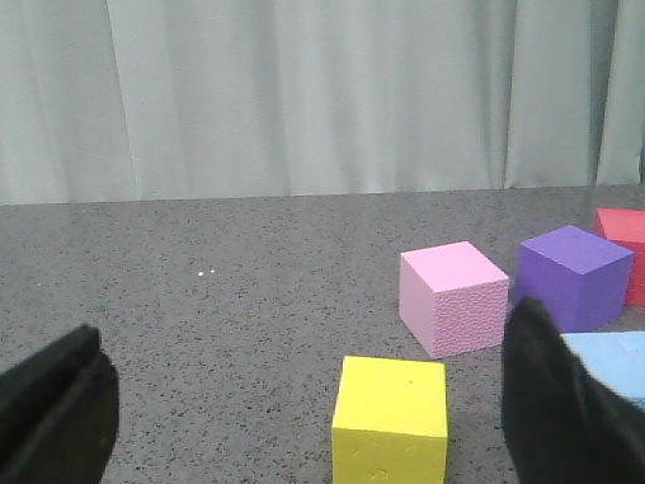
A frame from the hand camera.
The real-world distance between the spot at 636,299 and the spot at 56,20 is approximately 632 mm.
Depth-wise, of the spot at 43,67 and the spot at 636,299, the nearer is the spot at 636,299.
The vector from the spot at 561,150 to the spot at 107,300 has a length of 530 mm.
